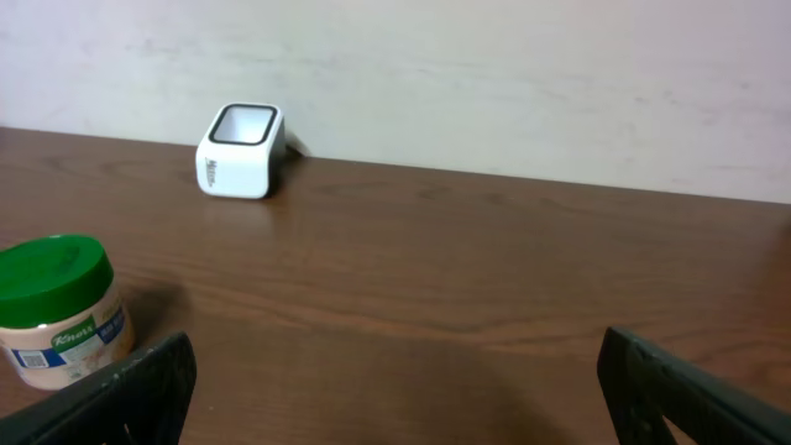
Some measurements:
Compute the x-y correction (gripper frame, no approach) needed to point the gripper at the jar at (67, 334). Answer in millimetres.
Left by 192 millimetres and down by 87 millimetres
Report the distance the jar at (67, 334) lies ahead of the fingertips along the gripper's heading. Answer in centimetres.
About 11.2 centimetres
